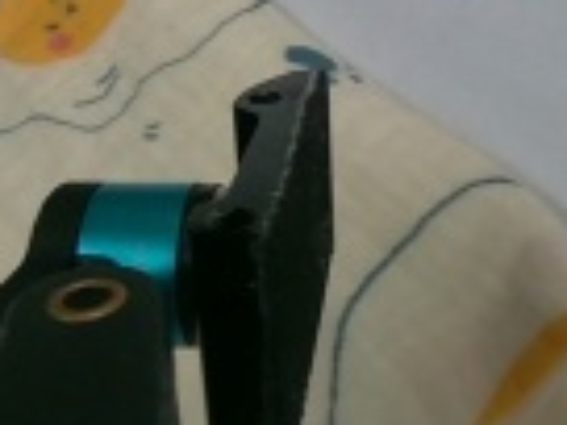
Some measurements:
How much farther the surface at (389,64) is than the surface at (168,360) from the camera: 4.1 inches.
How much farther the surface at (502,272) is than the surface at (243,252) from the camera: 2.7 inches.
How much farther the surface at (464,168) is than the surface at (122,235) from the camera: 2.9 inches.
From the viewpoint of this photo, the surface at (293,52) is 7.1 inches away.
